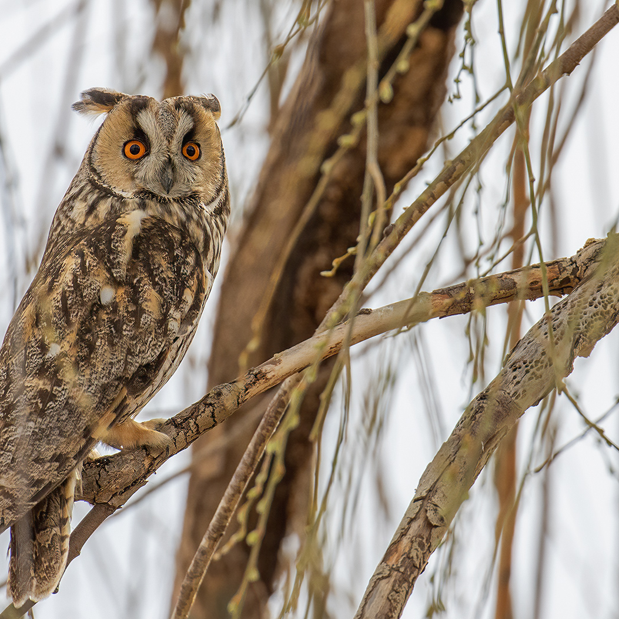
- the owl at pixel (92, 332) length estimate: 37.0 cm
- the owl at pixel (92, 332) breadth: 11.6 cm
